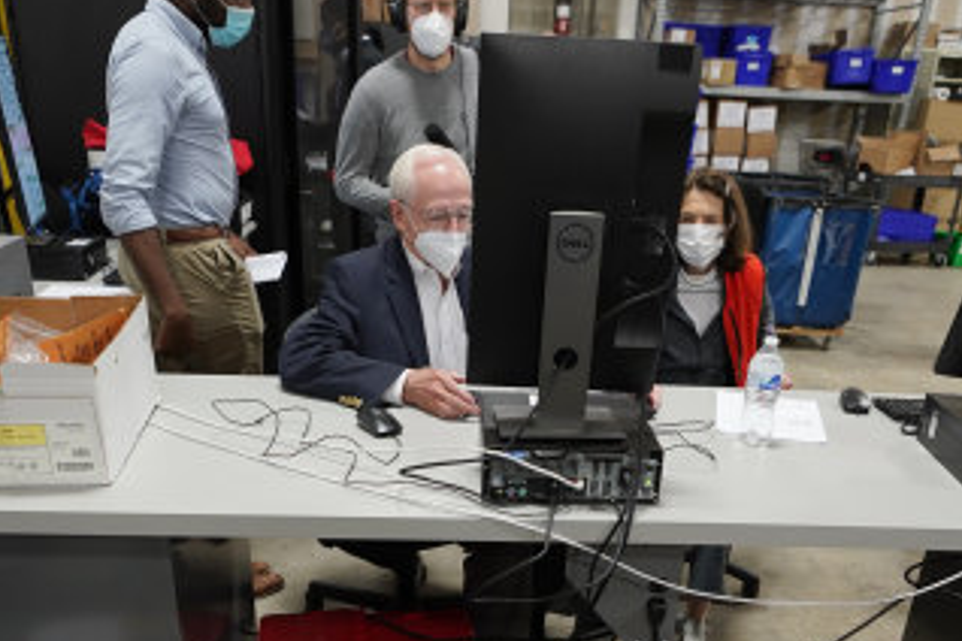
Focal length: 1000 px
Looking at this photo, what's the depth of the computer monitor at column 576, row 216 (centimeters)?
127.8 cm or so.
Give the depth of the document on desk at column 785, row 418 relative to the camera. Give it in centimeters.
I'd say 169.6 cm.
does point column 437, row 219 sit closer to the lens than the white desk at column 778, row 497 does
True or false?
false
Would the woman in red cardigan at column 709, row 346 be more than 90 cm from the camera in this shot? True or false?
true
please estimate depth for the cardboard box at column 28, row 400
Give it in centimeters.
The cardboard box at column 28, row 400 sits about 126.6 cm away.
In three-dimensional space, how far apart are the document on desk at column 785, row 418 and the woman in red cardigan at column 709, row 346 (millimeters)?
Around 403 mm, point to point.
